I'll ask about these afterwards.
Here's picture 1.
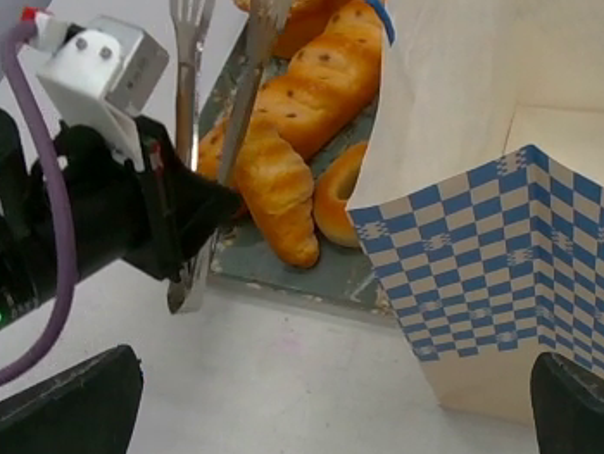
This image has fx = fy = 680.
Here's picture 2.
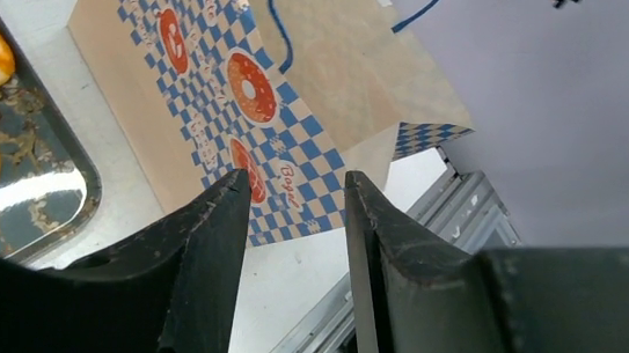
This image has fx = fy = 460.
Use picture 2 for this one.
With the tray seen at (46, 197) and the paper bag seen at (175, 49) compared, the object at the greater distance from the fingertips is the tray.
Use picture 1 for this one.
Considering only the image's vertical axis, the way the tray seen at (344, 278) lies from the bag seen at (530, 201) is down.
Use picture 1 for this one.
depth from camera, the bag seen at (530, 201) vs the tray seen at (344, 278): closer
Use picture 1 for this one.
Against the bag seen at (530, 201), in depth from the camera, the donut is farther.
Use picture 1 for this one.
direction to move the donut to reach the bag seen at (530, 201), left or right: right
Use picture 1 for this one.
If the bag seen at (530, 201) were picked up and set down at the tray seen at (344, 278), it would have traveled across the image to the left.
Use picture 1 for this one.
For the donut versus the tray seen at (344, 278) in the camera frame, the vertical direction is up.
